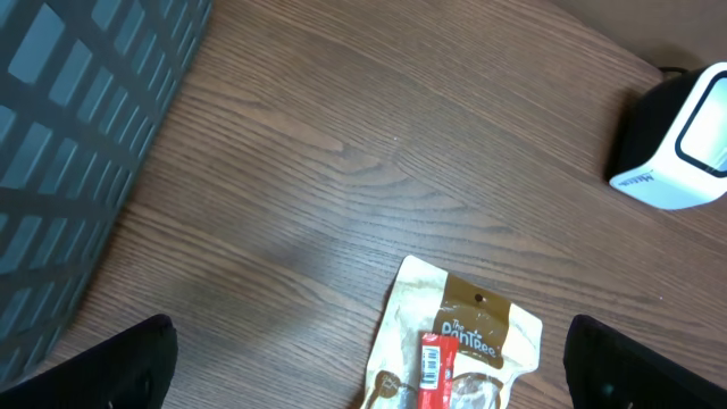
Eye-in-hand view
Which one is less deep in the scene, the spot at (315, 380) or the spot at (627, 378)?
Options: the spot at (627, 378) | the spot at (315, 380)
the spot at (627, 378)
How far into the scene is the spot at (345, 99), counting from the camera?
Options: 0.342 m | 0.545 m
0.342 m
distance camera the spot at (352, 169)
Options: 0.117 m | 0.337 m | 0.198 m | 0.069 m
0.337 m
